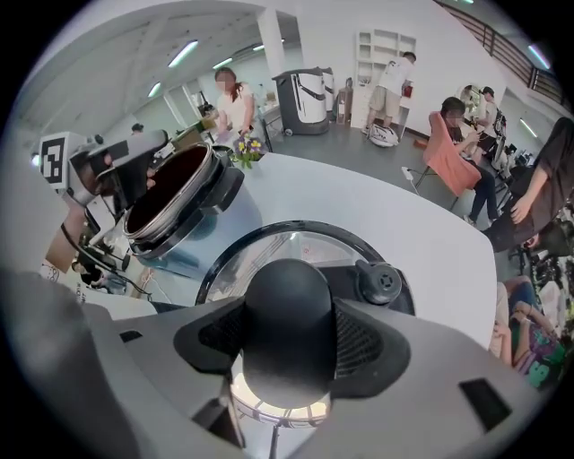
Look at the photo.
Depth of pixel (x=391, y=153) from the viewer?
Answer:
About 160 cm from the camera.
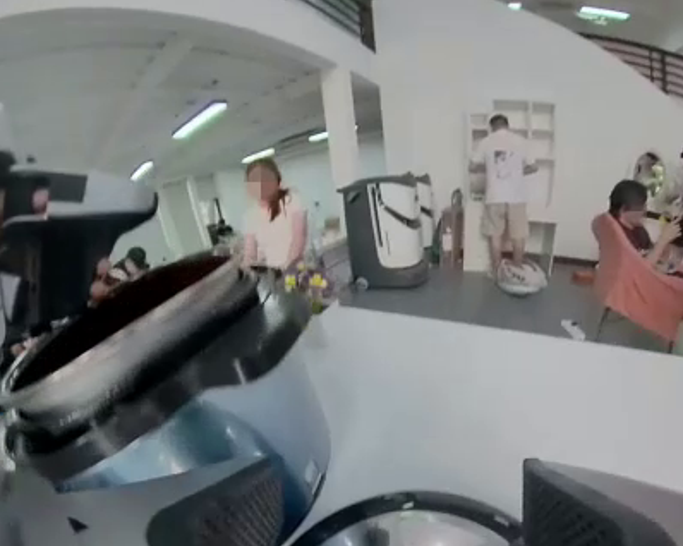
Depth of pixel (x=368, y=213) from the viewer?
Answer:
About 245 cm from the camera.
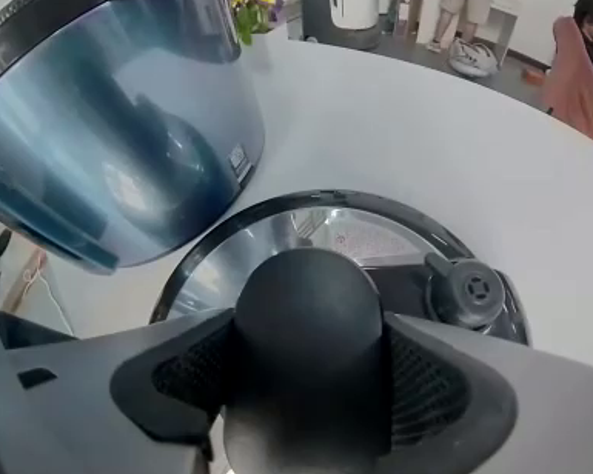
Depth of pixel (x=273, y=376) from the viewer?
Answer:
About 9 cm from the camera.
